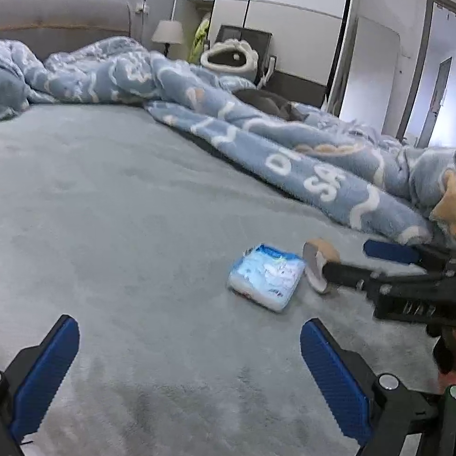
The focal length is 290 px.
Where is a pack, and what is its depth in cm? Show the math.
Pixel: (266, 275)
Edges: (238, 260), (296, 289)
Apparent size = √((296 − 238)² + (289 − 260)²) = 65 px
True size ≈ 5.9 cm
Depth = focal length × true size ÷ apparent size = 290 × 5.9 ÷ 65 = 26.3 cm
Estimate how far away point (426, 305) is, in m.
0.121
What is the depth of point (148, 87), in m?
0.750
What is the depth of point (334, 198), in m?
0.391
